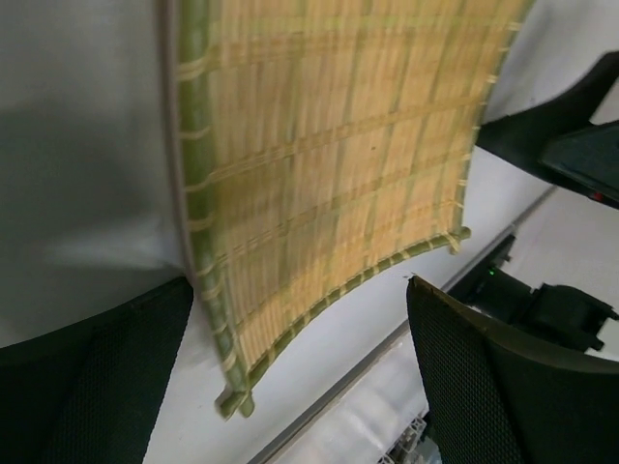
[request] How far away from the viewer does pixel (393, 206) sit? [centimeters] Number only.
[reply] 23.2
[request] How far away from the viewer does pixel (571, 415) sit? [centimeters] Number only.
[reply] 5.4
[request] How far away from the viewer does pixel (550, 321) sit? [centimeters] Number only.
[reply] 43.8
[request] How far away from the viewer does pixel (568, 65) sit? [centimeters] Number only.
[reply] 34.8
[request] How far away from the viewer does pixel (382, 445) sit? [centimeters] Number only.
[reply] 65.9
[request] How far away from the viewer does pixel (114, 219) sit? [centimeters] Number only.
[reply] 11.3
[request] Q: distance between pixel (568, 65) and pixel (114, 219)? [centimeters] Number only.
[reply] 40.9
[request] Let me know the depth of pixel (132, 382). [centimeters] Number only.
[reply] 9.9
